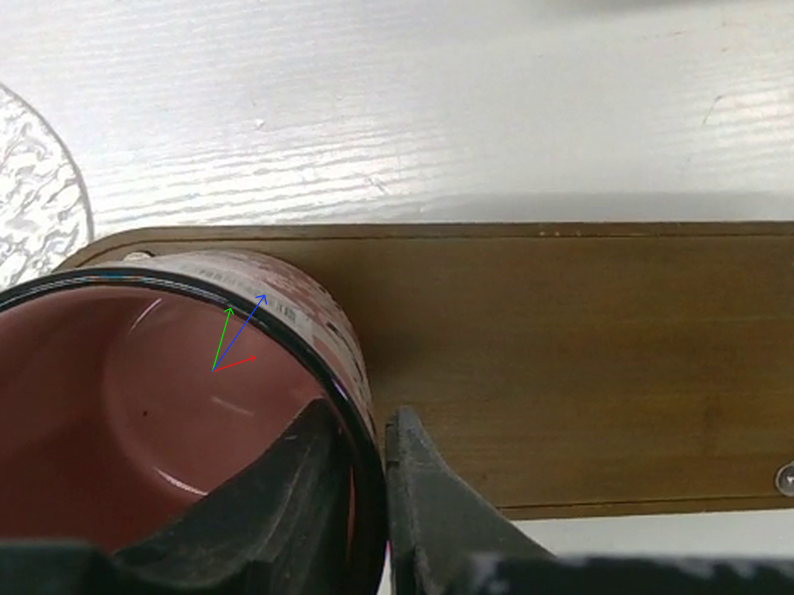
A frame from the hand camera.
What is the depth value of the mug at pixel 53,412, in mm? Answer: Roughly 175 mm
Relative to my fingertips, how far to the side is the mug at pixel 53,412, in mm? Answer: 76 mm left
